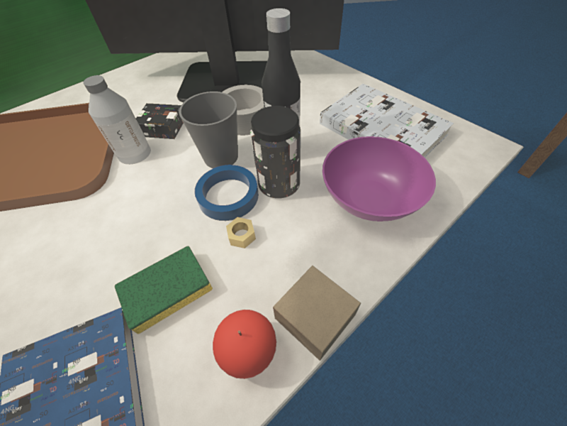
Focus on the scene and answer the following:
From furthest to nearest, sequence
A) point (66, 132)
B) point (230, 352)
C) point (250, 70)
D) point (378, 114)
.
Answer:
1. point (250, 70)
2. point (66, 132)
3. point (378, 114)
4. point (230, 352)

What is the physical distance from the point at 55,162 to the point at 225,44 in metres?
0.403

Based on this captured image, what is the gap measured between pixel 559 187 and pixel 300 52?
1545mm

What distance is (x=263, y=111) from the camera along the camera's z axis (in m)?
0.424

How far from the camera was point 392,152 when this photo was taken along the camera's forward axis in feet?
1.641

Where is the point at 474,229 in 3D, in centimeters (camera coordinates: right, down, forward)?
(87.6, 7.6, 137.9)

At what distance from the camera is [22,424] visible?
0.995ft

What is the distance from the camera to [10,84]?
0.660 meters

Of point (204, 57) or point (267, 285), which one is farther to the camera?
point (204, 57)

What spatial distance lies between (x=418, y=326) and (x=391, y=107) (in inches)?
34.67

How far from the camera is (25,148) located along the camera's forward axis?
0.596 m

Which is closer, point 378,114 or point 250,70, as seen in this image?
point 378,114

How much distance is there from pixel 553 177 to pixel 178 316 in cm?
194.4

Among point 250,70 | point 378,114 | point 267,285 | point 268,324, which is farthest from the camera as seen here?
point 250,70

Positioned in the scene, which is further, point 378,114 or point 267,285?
point 378,114

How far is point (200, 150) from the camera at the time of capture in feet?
1.694

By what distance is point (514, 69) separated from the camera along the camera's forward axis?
218.8cm

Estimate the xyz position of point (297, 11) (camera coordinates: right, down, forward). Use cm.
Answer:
(2.7, -39.8, 59.3)

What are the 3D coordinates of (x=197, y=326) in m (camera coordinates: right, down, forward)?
(-0.108, 0.143, 0.378)

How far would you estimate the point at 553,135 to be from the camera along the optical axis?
1.367 metres

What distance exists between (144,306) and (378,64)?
245.4 centimetres

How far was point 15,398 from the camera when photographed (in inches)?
12.49

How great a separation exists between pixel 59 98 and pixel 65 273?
49.9 centimetres
